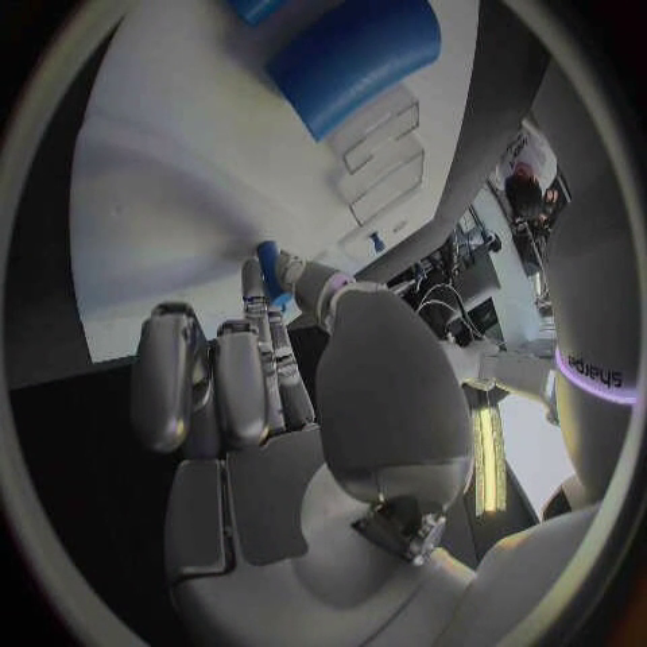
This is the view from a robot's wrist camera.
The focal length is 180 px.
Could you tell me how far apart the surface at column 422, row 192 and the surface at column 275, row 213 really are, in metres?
0.185m
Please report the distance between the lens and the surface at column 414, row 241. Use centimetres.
37.9cm
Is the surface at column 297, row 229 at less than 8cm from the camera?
Nope
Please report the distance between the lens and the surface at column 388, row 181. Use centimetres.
11.7cm
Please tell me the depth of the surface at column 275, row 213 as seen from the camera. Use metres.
0.119m
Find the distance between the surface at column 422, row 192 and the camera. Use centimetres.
18.1cm
